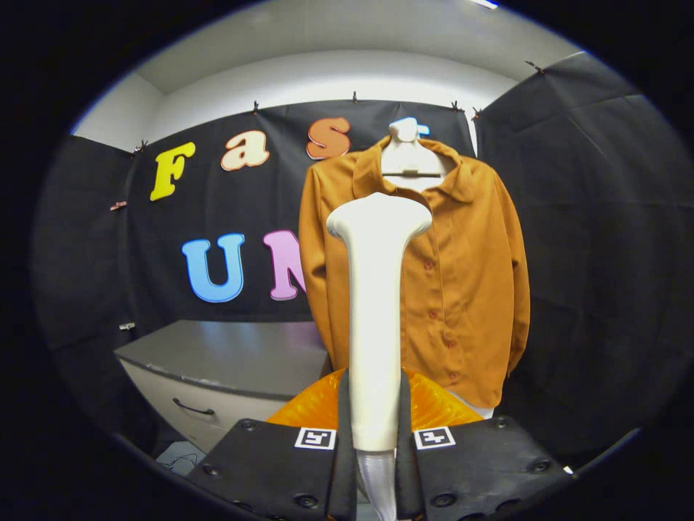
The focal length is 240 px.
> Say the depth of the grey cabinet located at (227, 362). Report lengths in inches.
about 14.4 in
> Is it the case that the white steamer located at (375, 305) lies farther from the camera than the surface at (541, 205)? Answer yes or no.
no
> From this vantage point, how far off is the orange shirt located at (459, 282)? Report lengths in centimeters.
about 39.9 cm
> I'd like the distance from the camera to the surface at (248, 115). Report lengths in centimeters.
about 89.2 cm
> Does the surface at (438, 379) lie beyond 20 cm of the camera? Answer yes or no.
yes
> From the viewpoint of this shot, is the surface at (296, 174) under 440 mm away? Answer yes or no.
no
